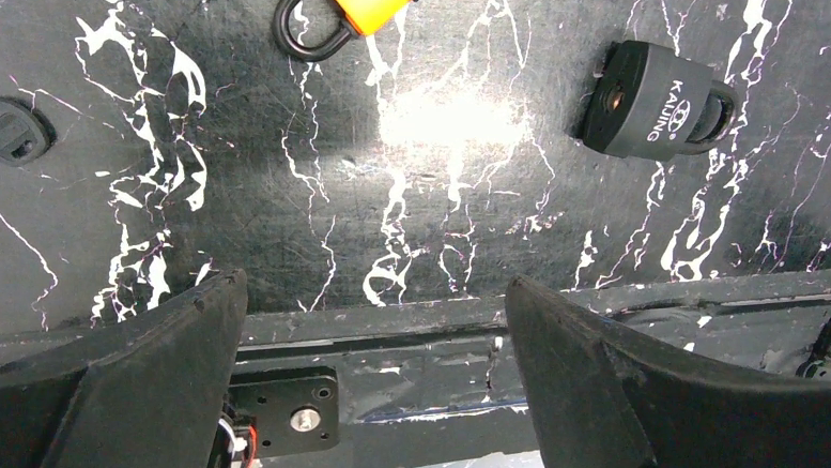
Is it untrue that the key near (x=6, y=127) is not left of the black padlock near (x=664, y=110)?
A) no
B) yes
B)

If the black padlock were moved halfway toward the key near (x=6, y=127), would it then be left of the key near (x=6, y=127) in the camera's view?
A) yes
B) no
B)

